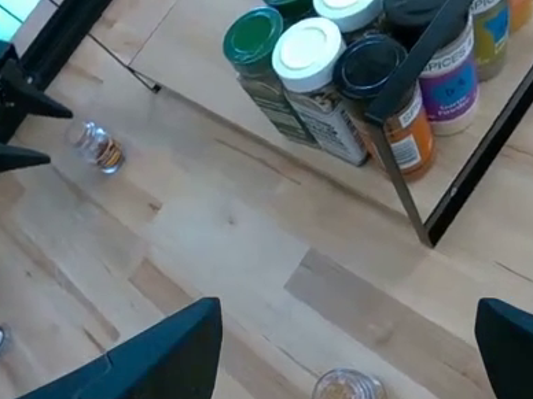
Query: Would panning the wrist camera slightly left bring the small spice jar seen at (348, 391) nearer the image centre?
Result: no
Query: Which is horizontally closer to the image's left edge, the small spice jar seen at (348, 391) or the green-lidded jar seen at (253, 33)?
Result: the green-lidded jar
